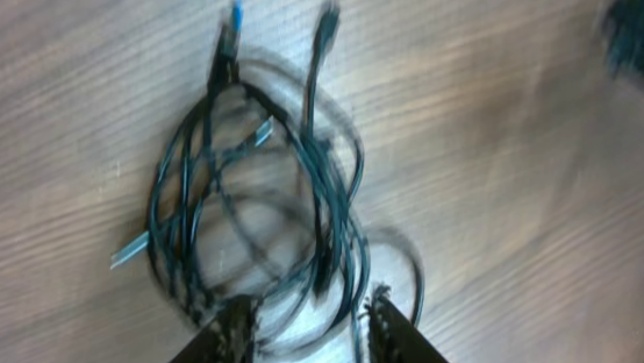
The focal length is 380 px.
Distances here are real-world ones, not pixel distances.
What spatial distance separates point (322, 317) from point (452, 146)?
0.524 feet

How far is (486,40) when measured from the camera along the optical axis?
274mm

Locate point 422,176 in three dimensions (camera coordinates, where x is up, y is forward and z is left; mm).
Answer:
(4, 280, -74)

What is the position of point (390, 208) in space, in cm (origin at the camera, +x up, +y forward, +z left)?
(-2.0, 27.9, -5.0)

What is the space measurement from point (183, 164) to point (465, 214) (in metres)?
0.21

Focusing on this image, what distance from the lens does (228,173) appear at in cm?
25.0

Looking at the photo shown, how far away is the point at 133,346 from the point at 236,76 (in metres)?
0.20

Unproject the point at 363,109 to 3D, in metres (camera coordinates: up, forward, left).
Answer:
(0.050, 0.263, -0.028)

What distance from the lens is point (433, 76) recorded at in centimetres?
27.0

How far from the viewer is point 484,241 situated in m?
0.30

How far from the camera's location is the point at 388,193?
0.28m

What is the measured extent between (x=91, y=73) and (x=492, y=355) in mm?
367

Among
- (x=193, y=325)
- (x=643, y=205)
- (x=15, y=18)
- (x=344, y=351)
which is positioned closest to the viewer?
(x=15, y=18)

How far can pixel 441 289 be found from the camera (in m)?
0.30

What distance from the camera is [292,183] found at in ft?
0.85

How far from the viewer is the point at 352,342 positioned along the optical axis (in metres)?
0.29

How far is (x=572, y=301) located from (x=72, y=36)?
42.7cm

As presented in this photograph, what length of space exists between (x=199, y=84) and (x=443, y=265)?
0.22 m

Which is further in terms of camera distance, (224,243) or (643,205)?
(643,205)

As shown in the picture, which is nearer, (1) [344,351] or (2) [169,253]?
(2) [169,253]

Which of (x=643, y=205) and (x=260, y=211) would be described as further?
(x=643, y=205)

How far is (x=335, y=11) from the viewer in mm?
249

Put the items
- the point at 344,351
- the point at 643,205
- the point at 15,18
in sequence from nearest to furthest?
the point at 15,18 < the point at 344,351 < the point at 643,205
